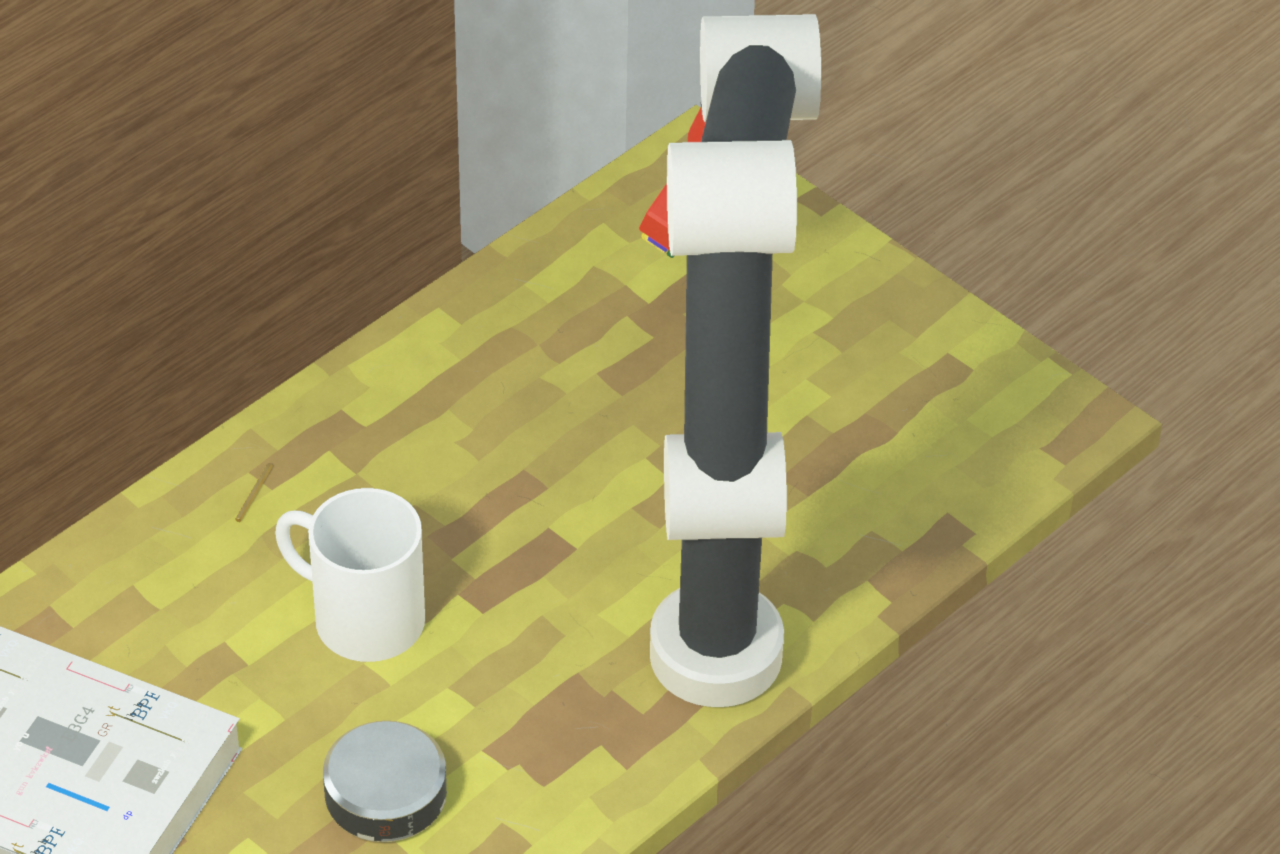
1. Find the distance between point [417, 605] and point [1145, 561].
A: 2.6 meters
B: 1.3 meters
B
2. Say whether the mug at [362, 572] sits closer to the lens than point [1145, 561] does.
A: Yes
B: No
A
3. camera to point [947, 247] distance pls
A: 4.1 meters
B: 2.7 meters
A
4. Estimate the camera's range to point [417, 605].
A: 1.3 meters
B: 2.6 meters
B
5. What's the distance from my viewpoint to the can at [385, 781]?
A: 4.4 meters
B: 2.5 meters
B
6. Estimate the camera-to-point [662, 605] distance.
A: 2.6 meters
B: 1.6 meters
A
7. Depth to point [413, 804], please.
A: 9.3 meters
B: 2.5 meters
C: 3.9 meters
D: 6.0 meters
B
